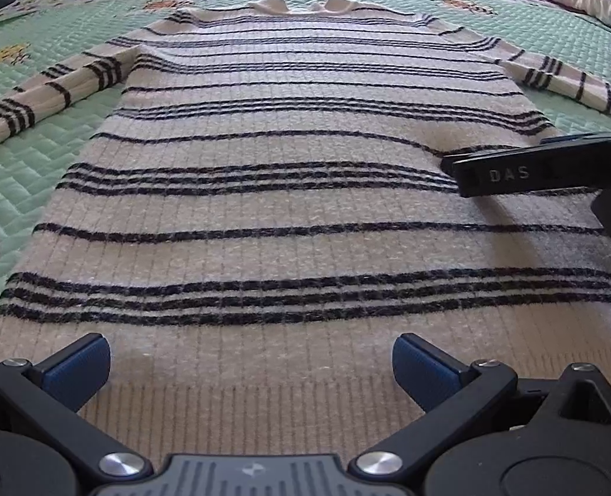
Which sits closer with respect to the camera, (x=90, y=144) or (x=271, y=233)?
(x=271, y=233)

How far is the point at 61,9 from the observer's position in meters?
0.718

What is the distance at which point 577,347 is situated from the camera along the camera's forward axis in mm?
165

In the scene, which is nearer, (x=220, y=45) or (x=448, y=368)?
(x=448, y=368)

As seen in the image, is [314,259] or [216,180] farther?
[216,180]

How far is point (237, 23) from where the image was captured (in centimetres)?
50.2

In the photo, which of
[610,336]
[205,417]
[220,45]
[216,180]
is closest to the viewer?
[205,417]

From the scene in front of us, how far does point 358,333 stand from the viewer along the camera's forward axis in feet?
0.560

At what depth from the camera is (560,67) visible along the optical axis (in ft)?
1.487

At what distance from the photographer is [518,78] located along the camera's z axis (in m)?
0.415

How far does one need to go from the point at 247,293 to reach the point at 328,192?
0.260 feet

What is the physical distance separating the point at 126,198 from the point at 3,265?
77mm

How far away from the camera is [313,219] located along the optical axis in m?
0.218

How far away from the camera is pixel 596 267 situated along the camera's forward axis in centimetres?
20.2

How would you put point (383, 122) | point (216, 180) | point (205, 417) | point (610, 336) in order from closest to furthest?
point (205, 417)
point (610, 336)
point (216, 180)
point (383, 122)

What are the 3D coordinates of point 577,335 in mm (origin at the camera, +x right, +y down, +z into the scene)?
(125, 40, 169)

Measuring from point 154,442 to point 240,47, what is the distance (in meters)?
0.402

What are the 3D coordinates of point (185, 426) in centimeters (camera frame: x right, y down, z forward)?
(-3.9, 6.1, 13.7)

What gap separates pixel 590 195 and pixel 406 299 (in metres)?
0.173

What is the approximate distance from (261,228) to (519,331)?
0.129 metres

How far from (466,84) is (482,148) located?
0.117 meters

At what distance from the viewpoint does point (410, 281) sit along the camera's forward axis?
0.191m

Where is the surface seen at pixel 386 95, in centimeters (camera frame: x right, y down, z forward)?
(6.7, -12.0, 33.3)
